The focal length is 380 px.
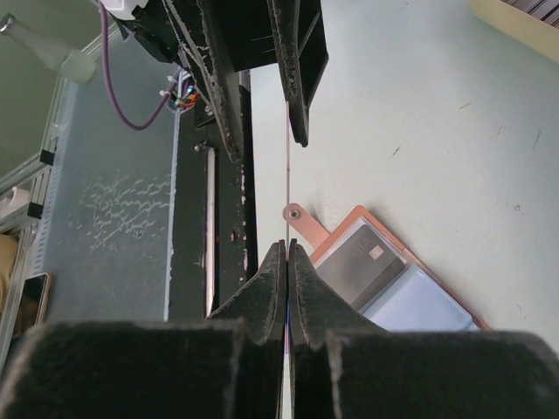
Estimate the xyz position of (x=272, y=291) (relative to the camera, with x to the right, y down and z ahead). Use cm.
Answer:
(-0.2, 2.1, 9.4)

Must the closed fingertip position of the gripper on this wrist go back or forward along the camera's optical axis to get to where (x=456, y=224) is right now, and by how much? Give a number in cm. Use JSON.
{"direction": "forward", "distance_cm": 15.2}

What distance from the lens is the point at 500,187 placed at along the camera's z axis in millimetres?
291

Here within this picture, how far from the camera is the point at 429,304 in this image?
28.4 centimetres

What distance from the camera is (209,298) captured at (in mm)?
428

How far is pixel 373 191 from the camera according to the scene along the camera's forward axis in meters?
0.355

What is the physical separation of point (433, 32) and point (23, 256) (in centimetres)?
79.5

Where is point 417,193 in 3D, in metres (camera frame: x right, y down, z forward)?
(0.122, -0.014, 0.329)

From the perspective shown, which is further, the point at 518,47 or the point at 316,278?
the point at 518,47

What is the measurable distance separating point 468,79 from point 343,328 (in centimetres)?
33.9

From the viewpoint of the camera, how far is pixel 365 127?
15.12 inches

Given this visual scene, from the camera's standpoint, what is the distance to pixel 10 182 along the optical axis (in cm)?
85.5

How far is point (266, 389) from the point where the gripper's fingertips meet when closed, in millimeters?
101

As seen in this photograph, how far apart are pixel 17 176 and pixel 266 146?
2.227 ft

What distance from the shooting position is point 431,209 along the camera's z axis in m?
0.318

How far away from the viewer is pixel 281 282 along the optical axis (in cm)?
10.2

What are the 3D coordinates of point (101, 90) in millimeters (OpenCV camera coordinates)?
(-364, -245, 780)

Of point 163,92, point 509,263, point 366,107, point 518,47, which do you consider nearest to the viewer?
point 509,263

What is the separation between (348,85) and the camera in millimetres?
415

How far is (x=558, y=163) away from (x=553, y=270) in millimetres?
81

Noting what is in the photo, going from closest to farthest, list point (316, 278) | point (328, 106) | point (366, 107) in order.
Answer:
point (316, 278) < point (366, 107) < point (328, 106)

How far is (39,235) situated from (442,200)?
28.32 inches

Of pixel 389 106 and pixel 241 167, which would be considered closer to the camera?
pixel 389 106

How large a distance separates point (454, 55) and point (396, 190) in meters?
0.143

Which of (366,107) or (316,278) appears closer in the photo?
(316,278)

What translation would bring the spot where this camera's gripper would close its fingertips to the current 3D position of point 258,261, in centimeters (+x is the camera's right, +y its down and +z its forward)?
(-2.6, 3.9, 25.9)

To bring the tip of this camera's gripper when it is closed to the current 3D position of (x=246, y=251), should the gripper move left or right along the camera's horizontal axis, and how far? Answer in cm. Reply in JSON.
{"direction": "left", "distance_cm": 3.9}
